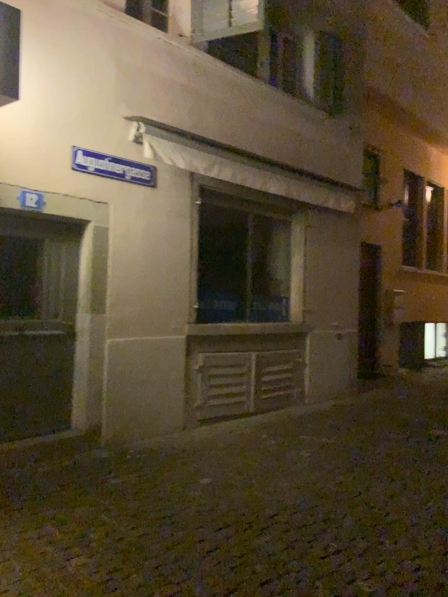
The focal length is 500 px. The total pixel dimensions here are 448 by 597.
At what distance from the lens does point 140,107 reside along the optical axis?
16.3 feet

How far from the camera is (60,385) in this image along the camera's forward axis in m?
4.53

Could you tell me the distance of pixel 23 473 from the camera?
12.6 ft

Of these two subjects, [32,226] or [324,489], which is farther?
[32,226]

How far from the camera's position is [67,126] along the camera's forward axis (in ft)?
14.4

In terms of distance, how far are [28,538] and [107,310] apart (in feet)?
7.21

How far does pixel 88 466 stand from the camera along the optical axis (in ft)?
13.3

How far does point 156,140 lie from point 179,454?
9.75 feet

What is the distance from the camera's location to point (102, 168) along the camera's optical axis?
464cm

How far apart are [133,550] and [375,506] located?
1.81 metres

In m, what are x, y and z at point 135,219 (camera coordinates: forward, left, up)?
(4.90, 0.86, 0.71)

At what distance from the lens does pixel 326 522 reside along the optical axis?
336 centimetres

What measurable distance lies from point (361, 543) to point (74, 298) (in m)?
3.05

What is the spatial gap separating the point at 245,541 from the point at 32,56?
13.2 ft

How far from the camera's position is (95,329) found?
4680 mm

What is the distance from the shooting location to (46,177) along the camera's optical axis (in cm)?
429

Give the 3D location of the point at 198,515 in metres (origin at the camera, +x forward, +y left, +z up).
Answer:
(3.36, 0.17, -1.50)

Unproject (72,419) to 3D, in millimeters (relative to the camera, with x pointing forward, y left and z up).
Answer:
(4547, 1371, -1163)

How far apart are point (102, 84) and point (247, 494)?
3.81m
